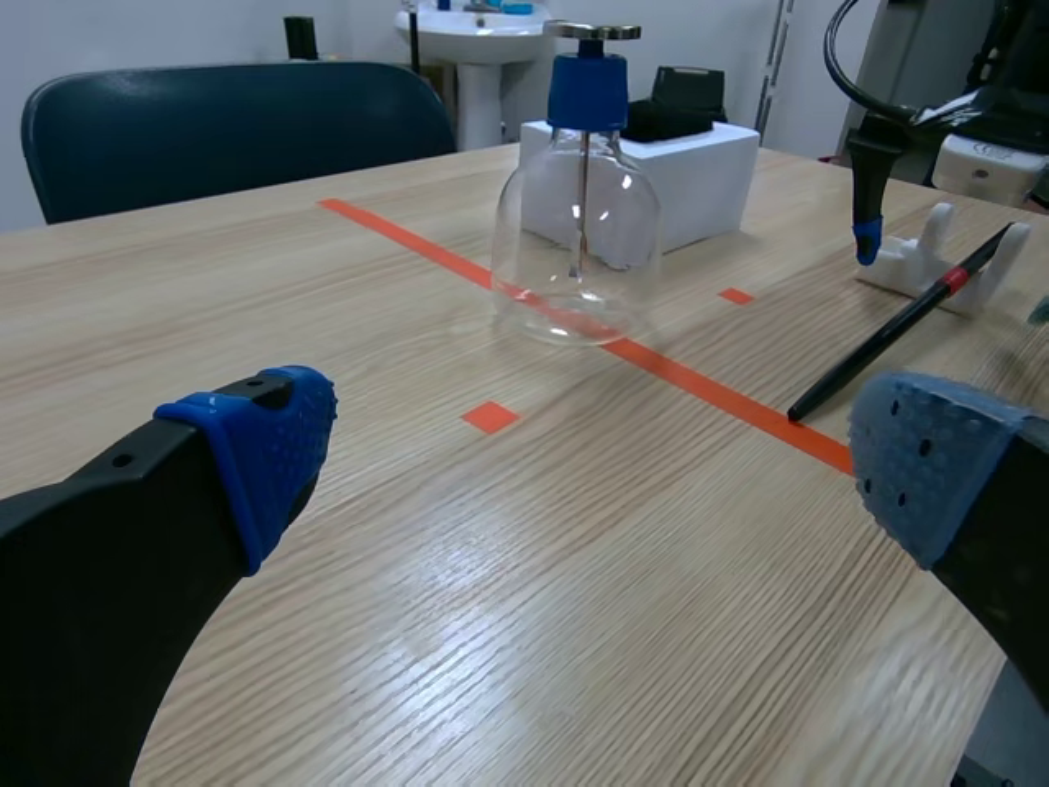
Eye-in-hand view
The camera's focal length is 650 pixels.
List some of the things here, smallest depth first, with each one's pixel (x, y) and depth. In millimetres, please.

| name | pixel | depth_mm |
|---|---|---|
| white box | [964, 166] | 292 |
| clear glass bottle | [576, 258] | 331 |
| white pen holder | [910, 268] | 438 |
| white box | [702, 182] | 473 |
| black plastic device | [694, 120] | 483 |
| dark blue chair | [95, 145] | 545 |
| white pedestal sink | [479, 45] | 2223 |

